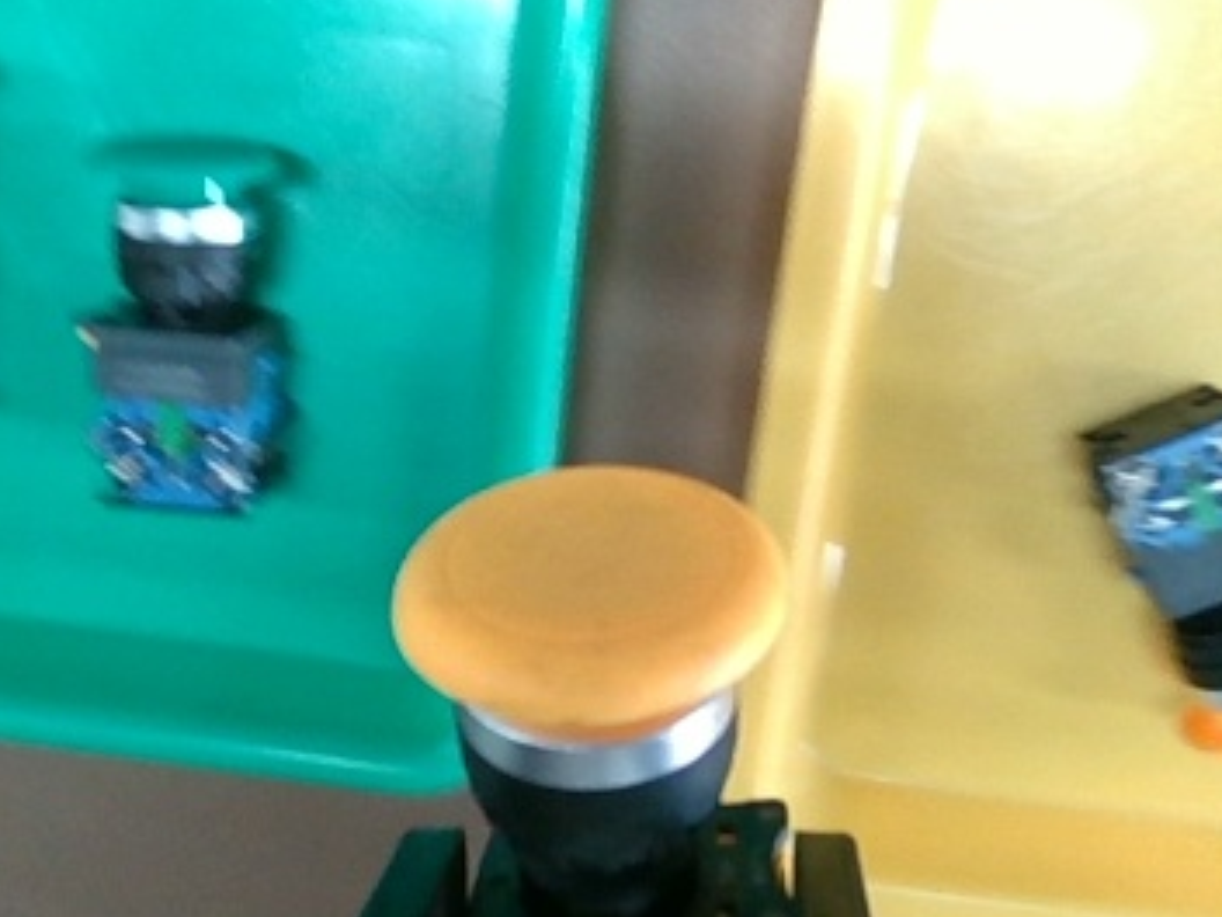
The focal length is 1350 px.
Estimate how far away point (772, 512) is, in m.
0.290
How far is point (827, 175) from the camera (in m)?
0.274
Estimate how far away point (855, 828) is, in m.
0.324
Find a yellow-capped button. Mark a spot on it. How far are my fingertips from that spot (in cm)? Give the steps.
Where the fingertips would meet: at (635, 915), depth ≈ 16.4 cm
Yellow-capped button: at (581, 602), depth ≈ 12.9 cm
Ahead = object depth − fingertip depth = 12.9 − 16.4 = -3.5 cm
Right of the fingertips ≈ -0.3 cm
Down from the fingertips ≈ -4.3 cm
Straight-line distance = √(ahead² + right² + down²) = √((-3.5)² + (-0.3)² + (-4.3)²) = 5.6 cm
